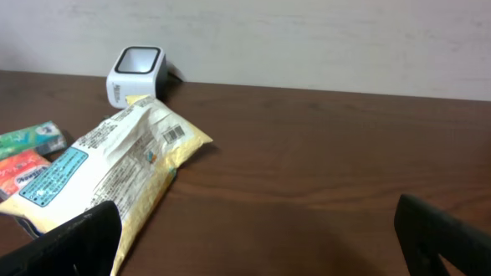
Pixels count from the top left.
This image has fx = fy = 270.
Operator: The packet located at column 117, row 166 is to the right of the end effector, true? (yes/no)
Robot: No.
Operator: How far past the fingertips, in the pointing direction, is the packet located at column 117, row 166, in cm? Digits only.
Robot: 15.8
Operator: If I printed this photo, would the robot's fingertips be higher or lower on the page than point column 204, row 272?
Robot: Higher.
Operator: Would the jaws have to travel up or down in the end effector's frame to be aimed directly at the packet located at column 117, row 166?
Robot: down
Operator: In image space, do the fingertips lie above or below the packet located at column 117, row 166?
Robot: Below.
